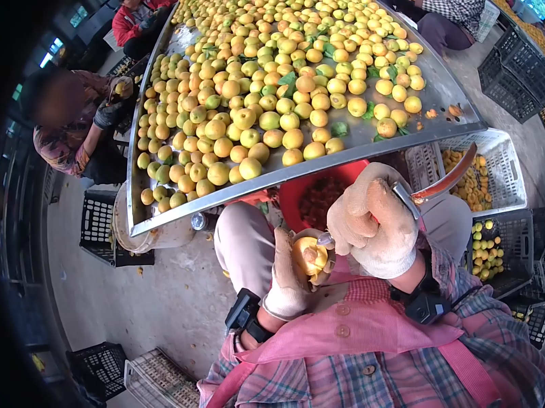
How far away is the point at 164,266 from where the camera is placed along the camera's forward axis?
3.179 feet

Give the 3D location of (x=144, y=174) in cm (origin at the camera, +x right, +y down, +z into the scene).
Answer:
(-40.5, -9.0, 55.8)

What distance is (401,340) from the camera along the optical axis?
15.3 centimetres

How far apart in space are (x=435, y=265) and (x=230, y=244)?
1.218 feet

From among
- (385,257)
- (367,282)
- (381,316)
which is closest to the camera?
(385,257)

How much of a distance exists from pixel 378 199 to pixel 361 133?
38.1 centimetres

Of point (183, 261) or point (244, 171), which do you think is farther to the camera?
point (183, 261)

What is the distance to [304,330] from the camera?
205 millimetres

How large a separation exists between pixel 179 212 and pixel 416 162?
0.858 metres

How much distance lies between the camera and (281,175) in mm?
409

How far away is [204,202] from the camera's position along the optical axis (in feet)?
1.446

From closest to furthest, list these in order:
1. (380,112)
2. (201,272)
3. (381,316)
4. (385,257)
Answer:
(385,257) < (381,316) < (380,112) < (201,272)

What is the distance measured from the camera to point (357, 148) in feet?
1.286

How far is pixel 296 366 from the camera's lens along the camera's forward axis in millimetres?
179

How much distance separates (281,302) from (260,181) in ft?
0.792

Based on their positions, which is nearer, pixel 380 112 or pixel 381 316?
pixel 381 316

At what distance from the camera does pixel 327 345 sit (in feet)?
0.571

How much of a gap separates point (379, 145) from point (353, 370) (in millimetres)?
404

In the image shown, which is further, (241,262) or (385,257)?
(241,262)

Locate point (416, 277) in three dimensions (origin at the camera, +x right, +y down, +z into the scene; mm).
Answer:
(154, 82, 179)

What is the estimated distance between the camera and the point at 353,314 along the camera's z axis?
198 millimetres

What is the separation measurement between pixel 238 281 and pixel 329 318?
26.0 cm

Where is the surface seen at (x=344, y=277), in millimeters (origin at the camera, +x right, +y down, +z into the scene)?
(123, 131, 338)
